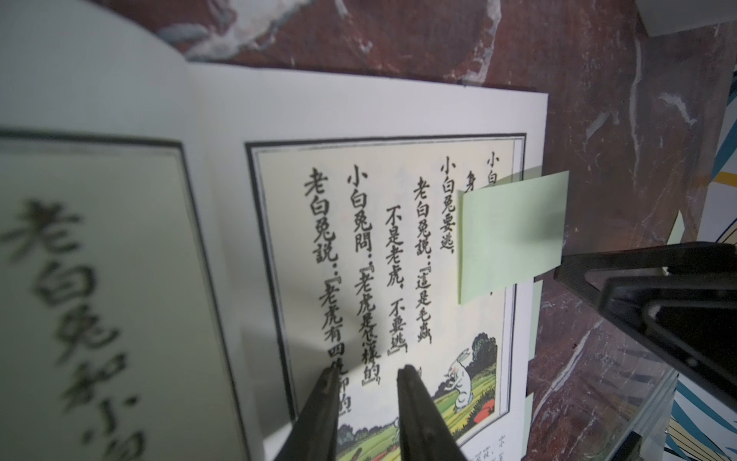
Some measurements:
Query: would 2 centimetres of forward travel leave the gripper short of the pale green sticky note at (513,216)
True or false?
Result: True
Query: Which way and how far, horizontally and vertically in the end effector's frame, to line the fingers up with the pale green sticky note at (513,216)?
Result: Right: 7.5 centimetres / up: 3.4 centimetres
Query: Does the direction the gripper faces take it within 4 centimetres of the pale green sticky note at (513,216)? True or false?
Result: False
